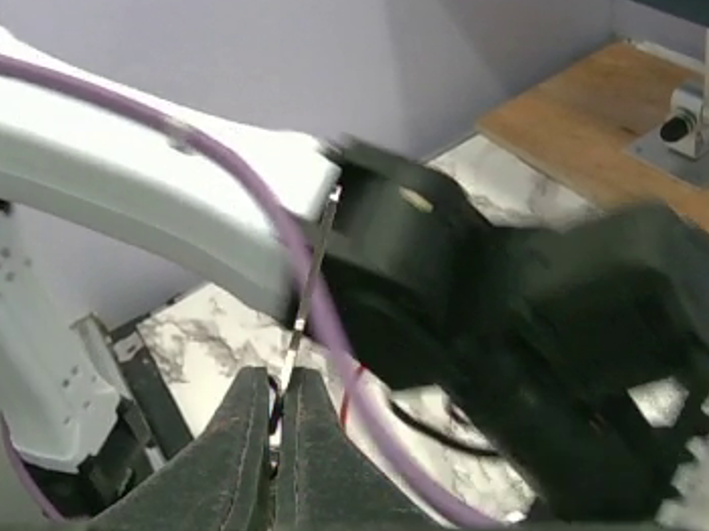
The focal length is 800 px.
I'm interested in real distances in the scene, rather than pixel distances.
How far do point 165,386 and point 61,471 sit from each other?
0.239 meters

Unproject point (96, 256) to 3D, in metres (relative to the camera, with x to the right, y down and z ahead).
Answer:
(-0.276, -0.010, 0.838)

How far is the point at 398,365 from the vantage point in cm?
31.4

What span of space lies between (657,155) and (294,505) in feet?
2.625

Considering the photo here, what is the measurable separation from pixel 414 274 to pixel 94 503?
1.203 ft

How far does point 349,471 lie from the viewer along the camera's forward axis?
0.308ft

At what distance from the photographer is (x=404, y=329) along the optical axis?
0.977ft

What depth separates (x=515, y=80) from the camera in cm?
100.6

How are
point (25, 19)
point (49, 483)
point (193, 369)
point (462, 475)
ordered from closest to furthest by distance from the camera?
point (49, 483), point (462, 475), point (25, 19), point (193, 369)

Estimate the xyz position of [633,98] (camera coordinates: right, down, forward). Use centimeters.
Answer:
(30.8, -18.5, 90.0)

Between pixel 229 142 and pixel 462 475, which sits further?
pixel 462 475

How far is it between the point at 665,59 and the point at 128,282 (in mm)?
665

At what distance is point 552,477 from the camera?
34.8 cm

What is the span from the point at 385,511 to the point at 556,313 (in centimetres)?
22.3

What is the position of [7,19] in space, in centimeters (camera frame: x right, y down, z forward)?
(-29.9, -21.2, 67.2)

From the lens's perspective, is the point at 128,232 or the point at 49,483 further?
the point at 49,483

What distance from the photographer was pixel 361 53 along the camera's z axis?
873 millimetres

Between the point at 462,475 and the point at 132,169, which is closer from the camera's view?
the point at 132,169

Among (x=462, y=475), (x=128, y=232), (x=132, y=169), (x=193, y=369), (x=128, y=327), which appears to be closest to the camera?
(x=132, y=169)

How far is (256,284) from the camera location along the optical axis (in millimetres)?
314

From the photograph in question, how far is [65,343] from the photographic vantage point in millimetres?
492

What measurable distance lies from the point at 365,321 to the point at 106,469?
32.8 cm

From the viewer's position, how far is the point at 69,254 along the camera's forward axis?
0.822 m
